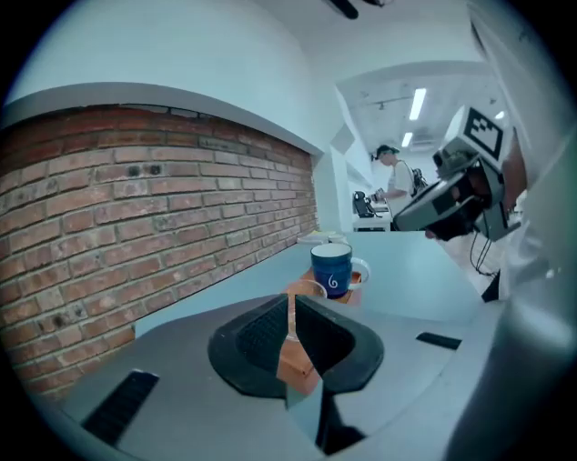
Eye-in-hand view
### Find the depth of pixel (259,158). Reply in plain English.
Pixel (259,158) sits about 65.6 centimeters away.

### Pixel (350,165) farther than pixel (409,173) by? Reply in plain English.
by 50.7 centimeters

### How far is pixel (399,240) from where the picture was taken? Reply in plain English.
Close to 62.8 centimeters.

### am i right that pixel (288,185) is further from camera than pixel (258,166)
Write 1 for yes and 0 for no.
1

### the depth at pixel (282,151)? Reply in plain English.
About 79.6 centimeters.

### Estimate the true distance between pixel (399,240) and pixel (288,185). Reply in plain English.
The distance is about 72.9 centimeters.

